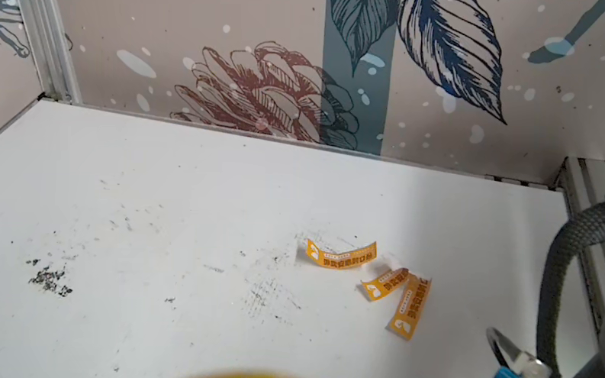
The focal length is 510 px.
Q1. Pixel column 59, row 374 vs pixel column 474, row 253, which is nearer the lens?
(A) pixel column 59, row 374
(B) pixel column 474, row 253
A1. A

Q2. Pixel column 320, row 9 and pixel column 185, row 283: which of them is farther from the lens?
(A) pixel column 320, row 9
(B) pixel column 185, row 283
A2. A

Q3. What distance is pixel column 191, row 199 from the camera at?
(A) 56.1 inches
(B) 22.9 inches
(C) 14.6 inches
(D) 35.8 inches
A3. B

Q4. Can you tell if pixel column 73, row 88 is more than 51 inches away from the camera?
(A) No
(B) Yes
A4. A

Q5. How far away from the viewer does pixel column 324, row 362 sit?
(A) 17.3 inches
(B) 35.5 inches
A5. A

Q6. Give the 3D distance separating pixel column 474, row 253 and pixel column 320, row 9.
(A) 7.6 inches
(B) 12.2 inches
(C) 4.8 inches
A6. B

